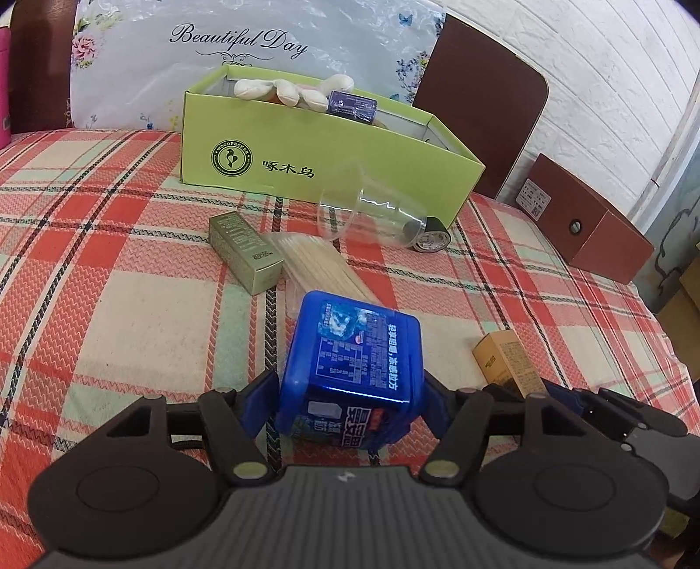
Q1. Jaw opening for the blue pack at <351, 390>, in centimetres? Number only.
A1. 5.2

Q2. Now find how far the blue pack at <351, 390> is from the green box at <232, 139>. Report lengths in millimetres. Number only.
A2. 223

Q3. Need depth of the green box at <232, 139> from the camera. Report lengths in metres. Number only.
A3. 0.233

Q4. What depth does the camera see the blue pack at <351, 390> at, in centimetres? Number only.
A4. 11.2

